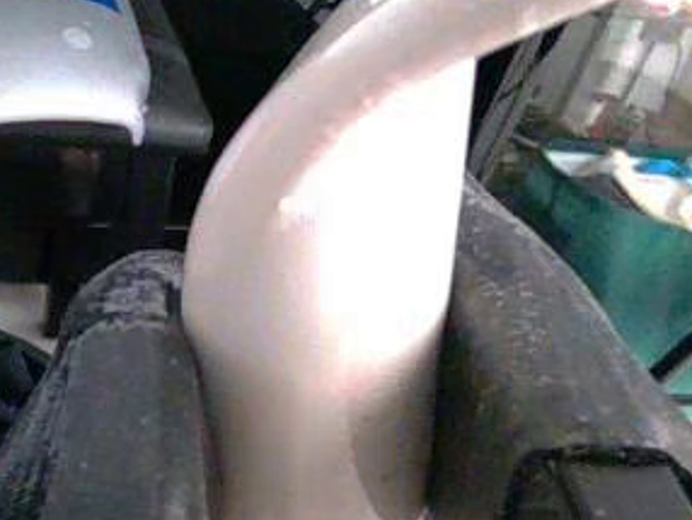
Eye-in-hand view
(1) how far away is the dustpan handle at (337, 388) from the camera in this shot
No need to be exact.
Solution: 7 centimetres
(2) how far away is the spot at pixel (354, 264) from the camera in this shot
No need to be exact.
Solution: 7 centimetres
(3) how far away is the spot at pixel (291, 504) from the camera in this shot
No need to be exact.
Solution: 8 centimetres
